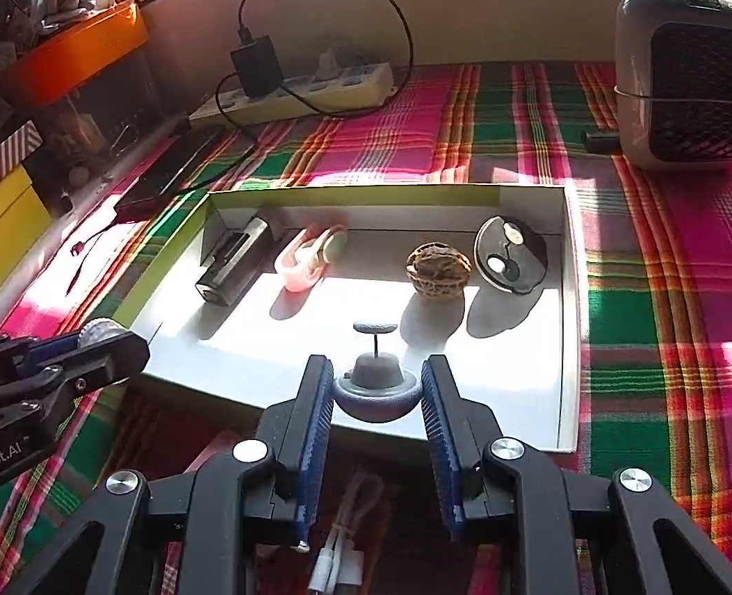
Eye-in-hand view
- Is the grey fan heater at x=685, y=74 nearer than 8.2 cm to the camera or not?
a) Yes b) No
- b)
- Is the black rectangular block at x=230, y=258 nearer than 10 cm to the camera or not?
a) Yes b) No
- b)
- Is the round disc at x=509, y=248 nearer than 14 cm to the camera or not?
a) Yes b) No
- b)
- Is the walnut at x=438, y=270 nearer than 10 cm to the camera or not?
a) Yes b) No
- b)
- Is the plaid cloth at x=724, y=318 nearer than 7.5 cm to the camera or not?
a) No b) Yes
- a)
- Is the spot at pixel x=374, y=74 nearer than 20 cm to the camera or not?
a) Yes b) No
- b)
